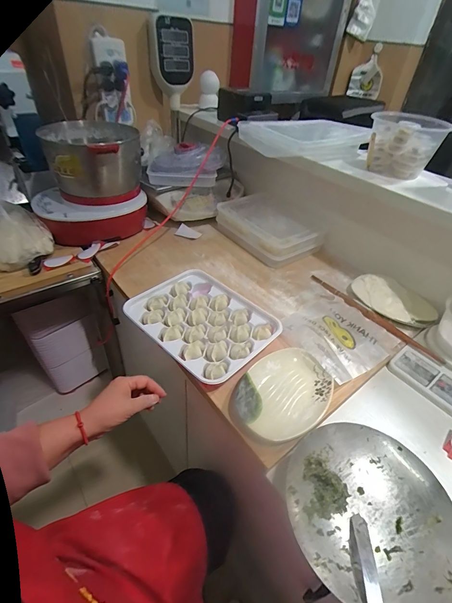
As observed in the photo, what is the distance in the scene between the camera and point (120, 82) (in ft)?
3.049

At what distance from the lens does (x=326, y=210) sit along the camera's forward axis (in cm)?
91.5

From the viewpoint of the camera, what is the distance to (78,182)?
0.780 m

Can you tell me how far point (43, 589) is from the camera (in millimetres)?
240

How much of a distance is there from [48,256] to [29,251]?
46mm

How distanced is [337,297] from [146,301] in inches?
17.98

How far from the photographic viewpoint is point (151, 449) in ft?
4.061

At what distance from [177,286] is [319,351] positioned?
343mm

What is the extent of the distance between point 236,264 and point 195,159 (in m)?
0.385

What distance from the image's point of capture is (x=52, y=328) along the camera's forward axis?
0.928 m

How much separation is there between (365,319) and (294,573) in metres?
0.667

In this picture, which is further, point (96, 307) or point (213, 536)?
point (96, 307)

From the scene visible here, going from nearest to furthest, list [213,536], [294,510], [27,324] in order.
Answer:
[294,510], [213,536], [27,324]

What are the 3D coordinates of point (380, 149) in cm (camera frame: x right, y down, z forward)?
(35.0, -34.5, 69.5)

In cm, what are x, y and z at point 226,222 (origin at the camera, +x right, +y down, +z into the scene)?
(0.1, -24.8, 96.2)

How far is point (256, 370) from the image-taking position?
56.1cm

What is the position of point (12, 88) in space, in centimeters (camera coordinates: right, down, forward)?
(-53.9, -53.6, 77.3)

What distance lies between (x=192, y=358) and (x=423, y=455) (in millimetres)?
424

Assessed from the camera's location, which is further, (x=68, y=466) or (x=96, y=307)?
(x=68, y=466)

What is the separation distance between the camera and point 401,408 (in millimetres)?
574

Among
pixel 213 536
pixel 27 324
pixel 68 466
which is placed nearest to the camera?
pixel 213 536

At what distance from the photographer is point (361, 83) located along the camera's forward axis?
1887mm
